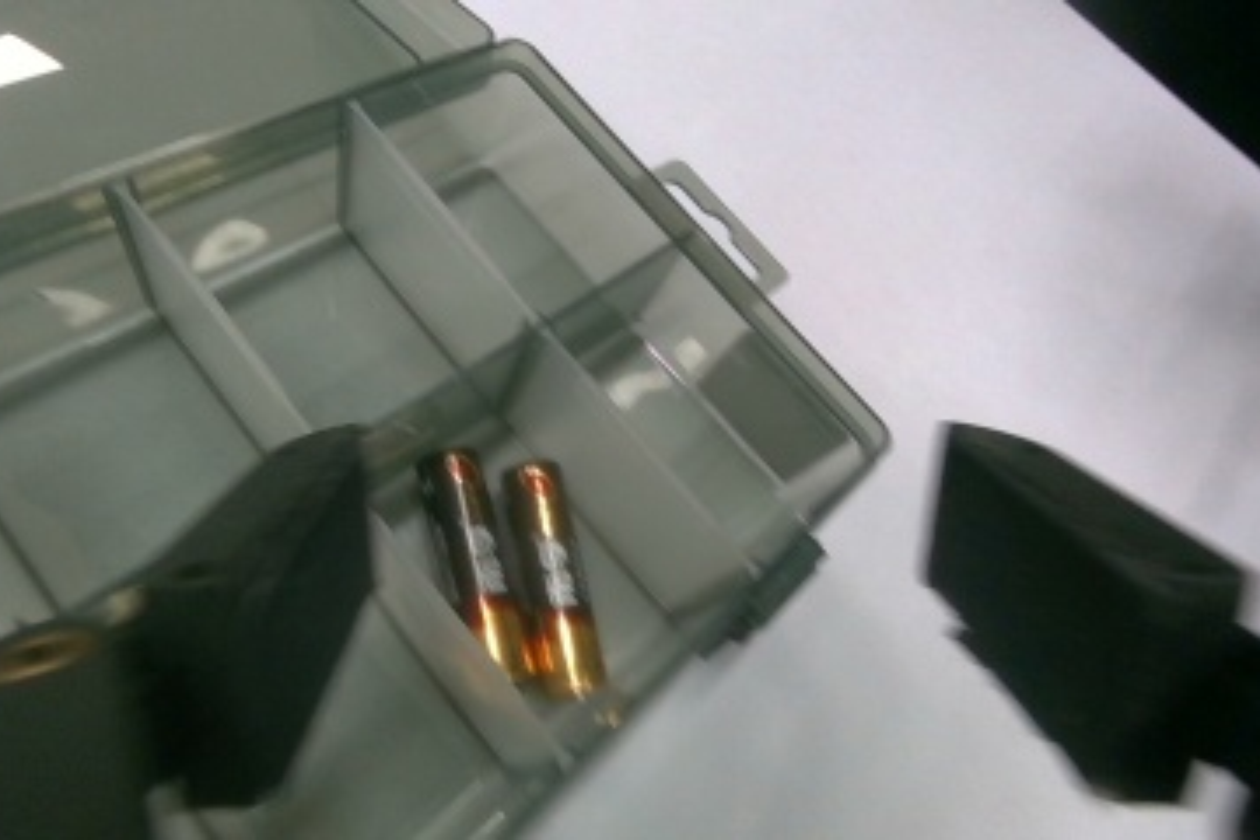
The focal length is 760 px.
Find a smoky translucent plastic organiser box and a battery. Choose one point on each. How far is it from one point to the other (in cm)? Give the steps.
Smoky translucent plastic organiser box: pixel (404, 264), depth ~ 17.6 cm
Battery: pixel (565, 631), depth ~ 15.1 cm
Gap in the image plane ~ 8.7 cm
Depth gap = 17.6 - 15.1 = 2.5 cm
Straight-line distance = sqrt(gap in the image plane**2 + depth gap**2) = sqrt(8.7**2 + 2.5**2) = 9.1 cm
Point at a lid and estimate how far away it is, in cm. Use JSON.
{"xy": [173, 68], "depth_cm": 19.7}
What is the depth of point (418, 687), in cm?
15.2
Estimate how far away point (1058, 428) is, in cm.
24.0
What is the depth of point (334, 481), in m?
0.082
